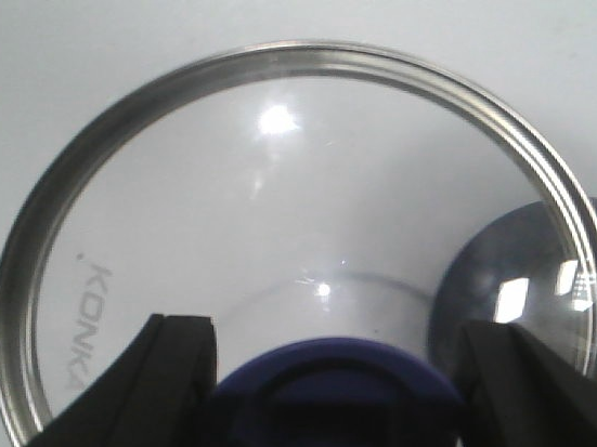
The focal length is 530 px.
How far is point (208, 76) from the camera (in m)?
0.166
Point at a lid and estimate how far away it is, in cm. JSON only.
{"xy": [291, 192], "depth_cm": 28.5}
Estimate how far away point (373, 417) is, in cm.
9.7
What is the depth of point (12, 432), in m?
0.150
